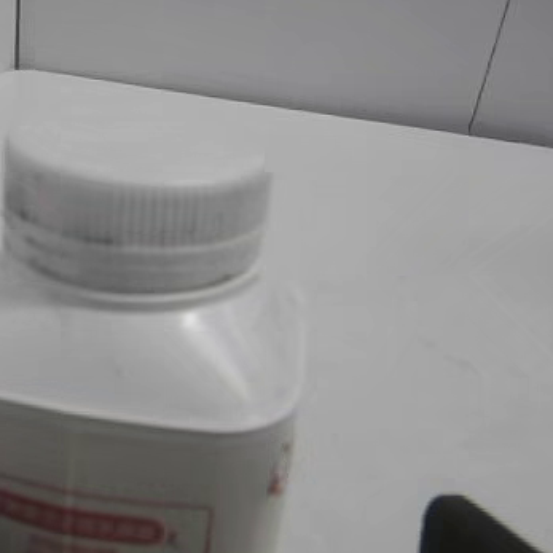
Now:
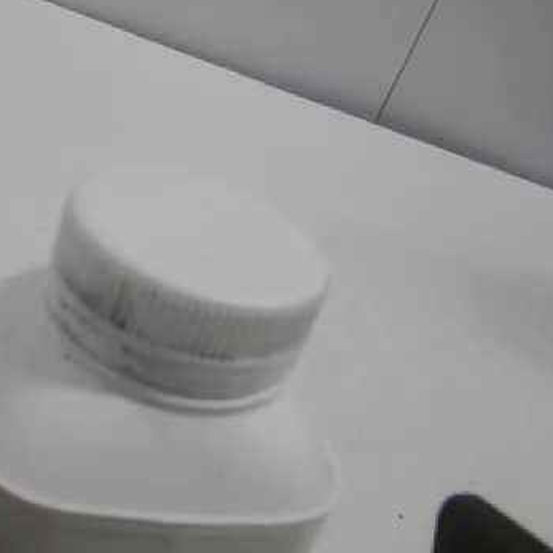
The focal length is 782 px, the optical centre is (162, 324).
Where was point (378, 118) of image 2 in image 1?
[468, 130]
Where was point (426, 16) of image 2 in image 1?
[499, 20]
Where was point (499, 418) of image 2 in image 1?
out of view
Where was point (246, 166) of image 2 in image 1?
[336, 192]
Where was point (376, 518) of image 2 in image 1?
[531, 504]
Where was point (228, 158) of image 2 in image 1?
[317, 188]
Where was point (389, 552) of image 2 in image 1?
[551, 536]
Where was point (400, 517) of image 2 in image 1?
out of view
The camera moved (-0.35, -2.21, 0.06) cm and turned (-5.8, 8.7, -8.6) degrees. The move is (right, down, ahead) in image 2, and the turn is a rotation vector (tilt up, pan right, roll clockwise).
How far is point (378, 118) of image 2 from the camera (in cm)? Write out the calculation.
Match in image 1: (468, 130)
Lens distortion: small
Corrected for the turn = (468, 130) rotated by (5.8, -8.7, 8.6) degrees = (375, 94)
Shift in y = 94 − 118 = -24 px
Pixels from centre = 94 − 324 = -230 px
Depth = (focal length × move down − pixels from centre × move ahead) / shift = (782 × (-2.21) − (-230) × 0.06) / (-24) = (-1728.22 − (-13.8)) / (-24) = -1714.42 / (-24) = 71.4 cm
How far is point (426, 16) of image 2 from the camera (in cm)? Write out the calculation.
Match in image 1: (499, 20)
Lens distortion: small
Corrected for the turn = (499, 20) rotated by (5.8, -8.7, 8.6) degrees = (423, -9)
Shift in y = -9 − 16 = -25 px
Pixels from centre = -9 − 324 = -333 px
Depth = (focal length × move down − pixels from centre × move ahead) / shift = (782 × (-2.21) − (-333) × 0.06) / (-25) = (-1728.22 − (-19.98)) / (-25) = -1708.24 / (-25) = 68.3 cm
